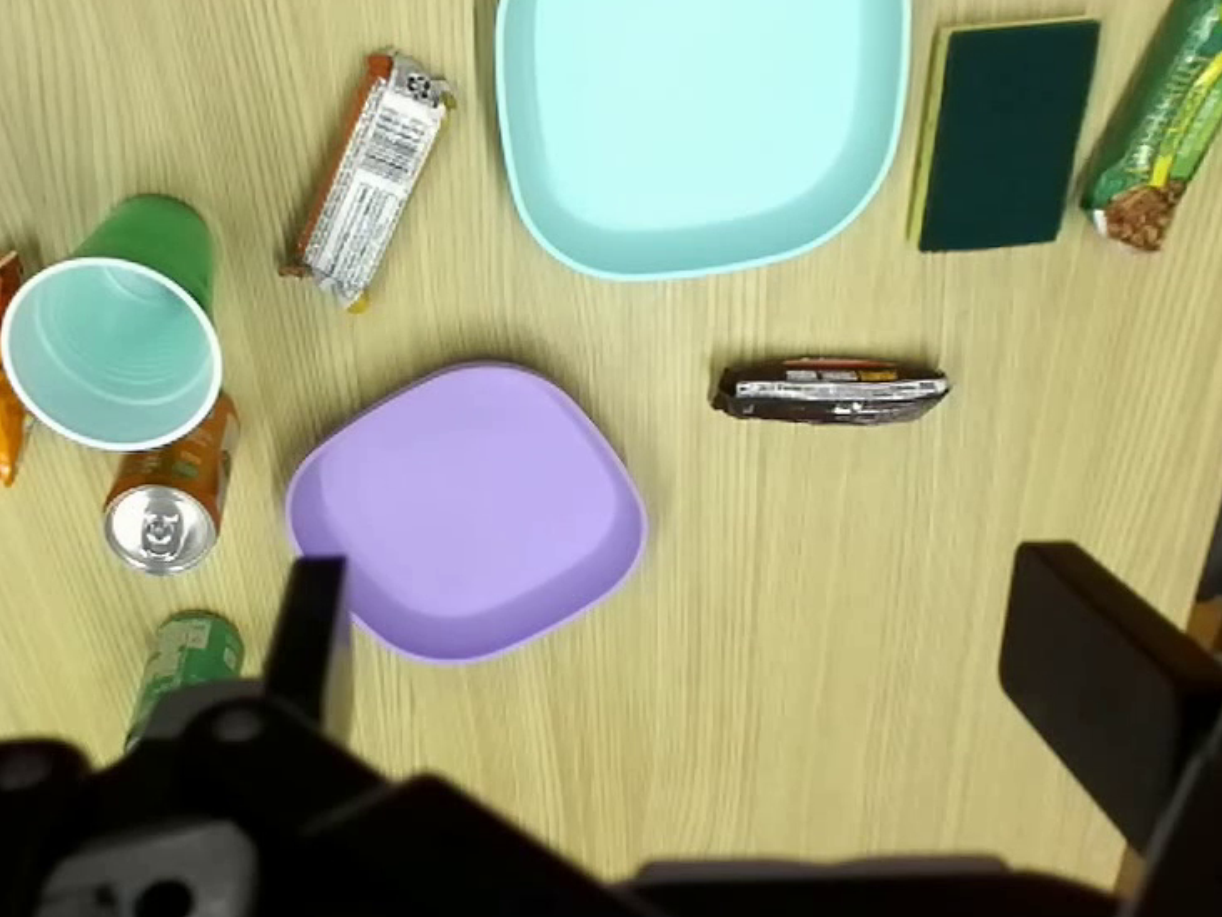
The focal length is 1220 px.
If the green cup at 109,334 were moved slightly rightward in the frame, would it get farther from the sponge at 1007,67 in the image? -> no
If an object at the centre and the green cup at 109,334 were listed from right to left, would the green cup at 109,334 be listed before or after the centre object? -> after
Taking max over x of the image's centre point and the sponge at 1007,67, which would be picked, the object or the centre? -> the object
